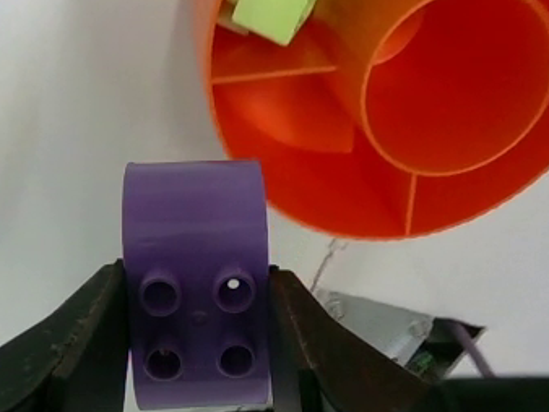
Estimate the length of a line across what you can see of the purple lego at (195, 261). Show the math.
Actual span ≈ 5.9 cm
Opposite edges: (192, 163), (200, 406)
Span in pixels = √((200 - 192)² + (406 - 163)²) = 243 px
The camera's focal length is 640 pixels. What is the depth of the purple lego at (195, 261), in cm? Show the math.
Distance = focal length × actual span / span in pixels = 640 × 5.9 / 243 = 15.5 cm
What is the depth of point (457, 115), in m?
0.225
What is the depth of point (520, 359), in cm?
43.9
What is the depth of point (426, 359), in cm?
42.1
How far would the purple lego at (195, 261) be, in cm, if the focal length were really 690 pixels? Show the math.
Distance = focal length × actual span / span in pixels = 690 × 5.9 / 243 = 16.8 cm
